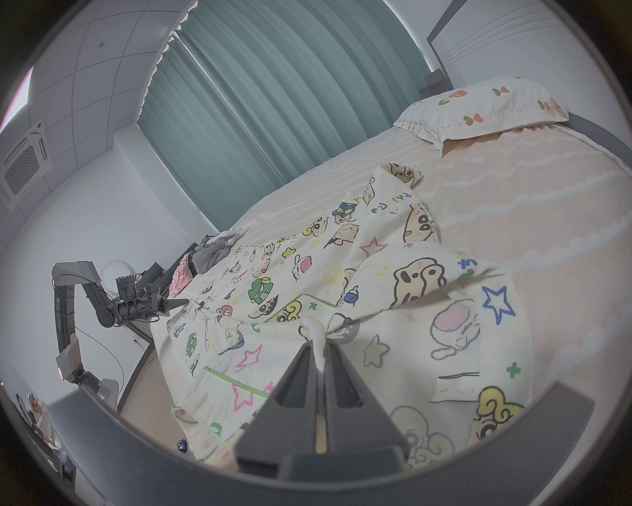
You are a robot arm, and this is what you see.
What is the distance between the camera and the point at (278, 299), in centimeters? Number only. 20
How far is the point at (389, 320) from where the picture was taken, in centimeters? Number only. 11
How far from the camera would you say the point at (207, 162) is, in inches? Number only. 69
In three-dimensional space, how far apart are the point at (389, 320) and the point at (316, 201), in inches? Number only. 17
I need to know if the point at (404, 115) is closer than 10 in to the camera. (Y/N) N.
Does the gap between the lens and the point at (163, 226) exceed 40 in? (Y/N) Y.
